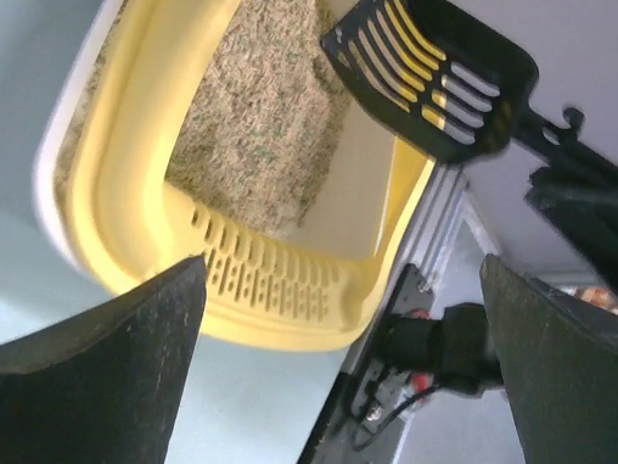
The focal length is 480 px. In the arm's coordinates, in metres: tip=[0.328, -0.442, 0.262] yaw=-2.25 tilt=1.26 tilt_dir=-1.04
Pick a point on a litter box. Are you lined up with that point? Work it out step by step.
Litter box: pixel (302, 292)
Where the gripper would land if lowered straight down: (68, 275)
Error right in the image ≈ 0.132 m
Error up in the image ≈ -0.010 m
Image right, in the arm's axes = (cos(yaw), sin(yaw)) = (cos(-2.25), sin(-2.25)) = (-0.628, -0.778)
Image up, in the arm's axes = (-sin(yaw), cos(yaw)) = (0.778, -0.628)
Move = error right · image right + error up · image up = 0.132 · (-0.628, -0.778) + (-0.010) · (0.778, -0.628) = (-0.091, -0.096) m
Goal = tip + move = (0.328, -0.442) + (-0.091, -0.096) = (0.237, -0.538) m
Distance to move = √((-0.091)² + (-0.096)²) = 0.132 m
Lined up (within 0.02 m)? 0.132 ≥ 0.02, so no
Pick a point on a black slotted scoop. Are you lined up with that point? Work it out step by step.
Black slotted scoop: pixel (426, 68)
Where the gripper would land if lowered straight down: (68, 275)
Error right in the image ≈ 0.115 m
Error up in the image ≈ 0.119 m
Image right, in the arm's axes = (cos(yaw), sin(yaw)) = (cos(-2.25), sin(-2.25)) = (-0.628, -0.778)
Image up, in the arm's axes = (-sin(yaw), cos(yaw)) = (0.778, -0.628)
Move = error right · image right + error up · image up = 0.115 · (-0.628, -0.778) + 0.119 · (0.778, -0.628) = (0.020, -0.164) m
Goal = tip + move = (0.328, -0.442) + (0.020, -0.164) = (0.348, -0.606) m
Distance to move = √(0.020² + (-0.164)²) = 0.165 m
Lined up (within 0.02 m)? 0.165 ≥ 0.02, so no
